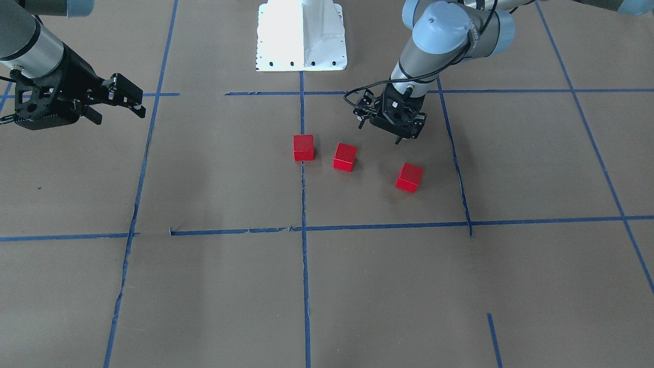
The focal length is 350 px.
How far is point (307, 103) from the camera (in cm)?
97.7
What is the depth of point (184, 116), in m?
0.951
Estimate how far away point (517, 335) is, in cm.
75.6
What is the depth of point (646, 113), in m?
1.020
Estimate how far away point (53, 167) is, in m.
0.875
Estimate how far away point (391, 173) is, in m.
0.906
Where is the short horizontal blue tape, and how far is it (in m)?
(98, 235), 0.809 m
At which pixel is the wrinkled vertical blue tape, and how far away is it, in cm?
(444, 110), 99.5 cm
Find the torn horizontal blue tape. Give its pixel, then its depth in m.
(209, 232), 0.820 m
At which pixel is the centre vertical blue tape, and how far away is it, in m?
(306, 295), 0.776 m
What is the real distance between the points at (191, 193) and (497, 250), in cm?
74.6
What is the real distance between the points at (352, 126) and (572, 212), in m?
0.595
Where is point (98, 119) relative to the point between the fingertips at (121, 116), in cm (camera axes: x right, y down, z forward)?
-4.3, 0.5, 0.0
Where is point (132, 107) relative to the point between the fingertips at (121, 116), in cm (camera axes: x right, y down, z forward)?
4.7, -0.8, -4.8
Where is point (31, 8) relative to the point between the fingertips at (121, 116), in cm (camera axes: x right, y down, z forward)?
-5.4, -13.5, -14.0
